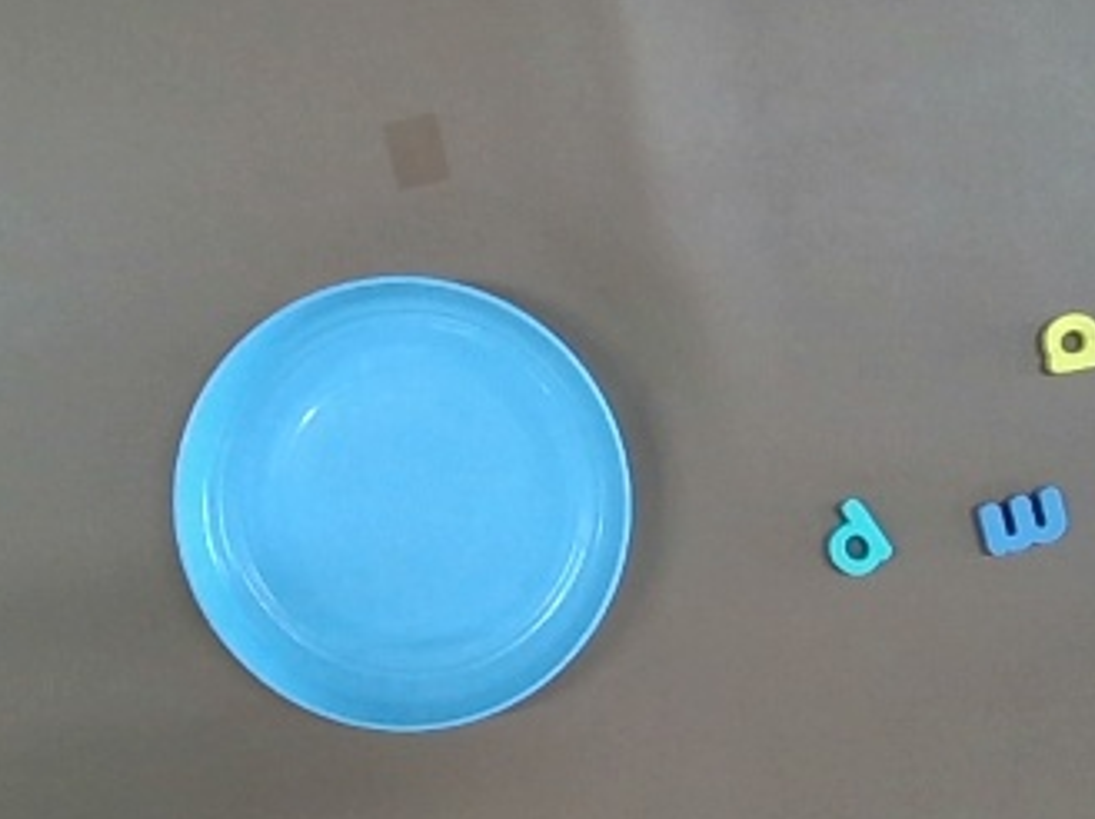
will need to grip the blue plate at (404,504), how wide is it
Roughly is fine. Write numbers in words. eight inches
